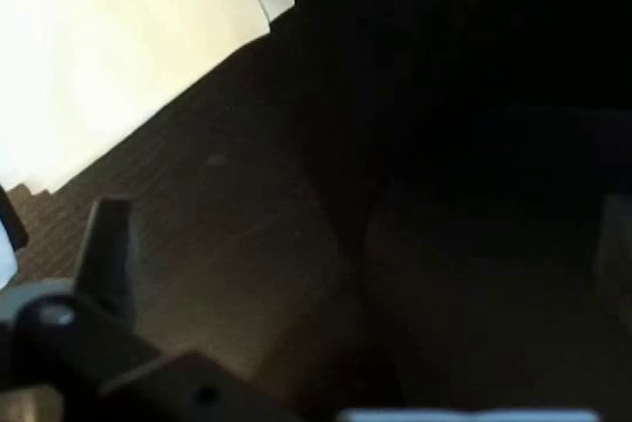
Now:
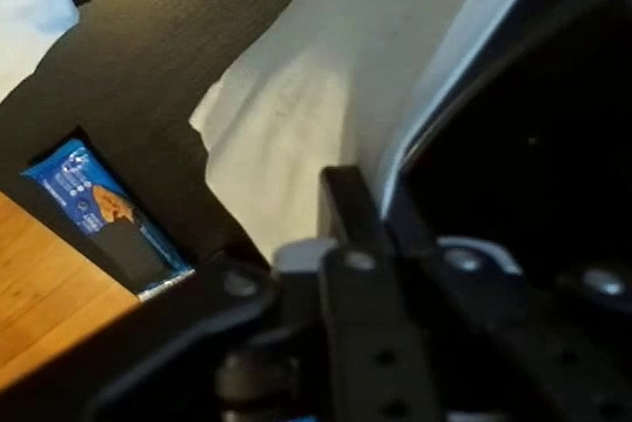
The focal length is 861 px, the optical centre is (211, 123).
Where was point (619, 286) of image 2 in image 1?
on the gripper
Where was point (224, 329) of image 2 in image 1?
on the gripper
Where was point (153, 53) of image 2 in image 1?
hidden
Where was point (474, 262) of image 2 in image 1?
on the gripper
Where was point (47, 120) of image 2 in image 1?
out of view
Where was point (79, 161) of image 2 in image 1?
out of view
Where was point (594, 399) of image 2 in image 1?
on the gripper
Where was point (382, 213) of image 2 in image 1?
on the gripper
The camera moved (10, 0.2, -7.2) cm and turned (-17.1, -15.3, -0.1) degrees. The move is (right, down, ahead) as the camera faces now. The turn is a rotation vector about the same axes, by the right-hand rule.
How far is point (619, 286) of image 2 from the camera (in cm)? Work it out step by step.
Same point in image 1: it moves with the camera, so can't triangulate
Depth ≈ 11.9 cm
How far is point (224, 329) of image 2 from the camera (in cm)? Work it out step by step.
Same point in image 1: it moves with the camera, so can't triangulate
Depth ≈ 11.2 cm
